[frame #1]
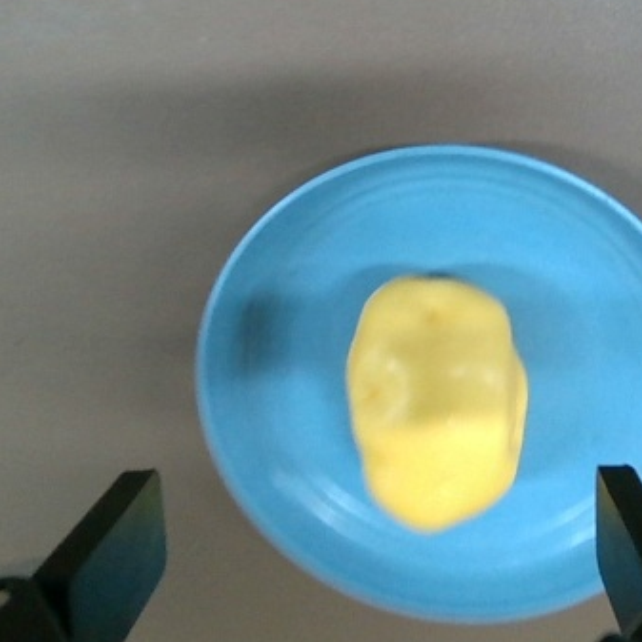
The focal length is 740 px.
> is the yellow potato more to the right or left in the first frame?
Right.
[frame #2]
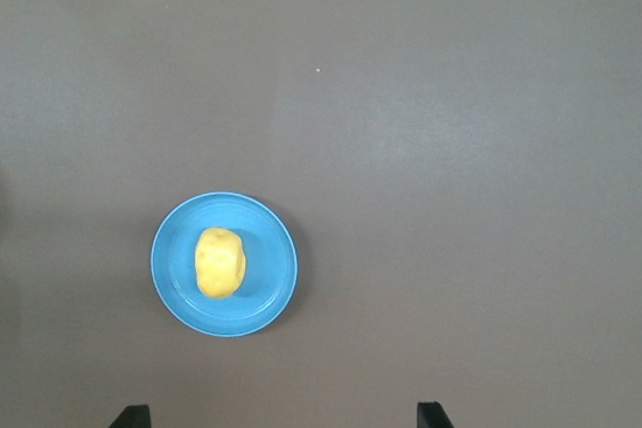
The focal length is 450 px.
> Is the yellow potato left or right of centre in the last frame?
Left.
